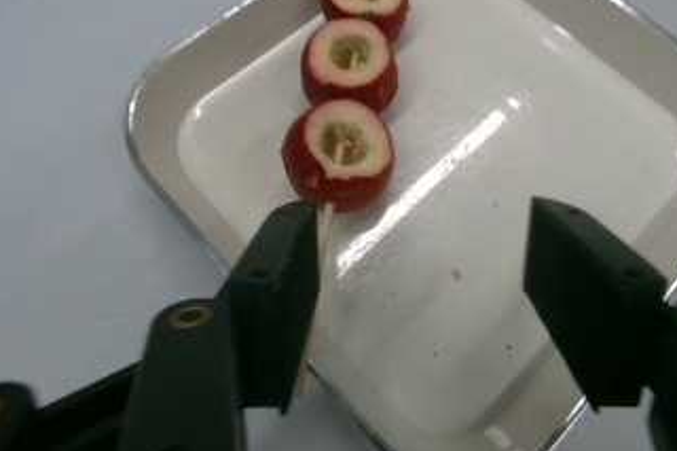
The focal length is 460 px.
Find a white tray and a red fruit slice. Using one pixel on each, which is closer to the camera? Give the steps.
White tray: at (557, 106), depth ≈ 15.6 cm
Red fruit slice: at (339, 125), depth ≈ 12.6 cm
Compare the depths: 12.6 < 15.6
Closer: red fruit slice
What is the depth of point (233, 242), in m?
0.133
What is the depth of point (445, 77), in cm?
15.8
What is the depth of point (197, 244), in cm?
13.8
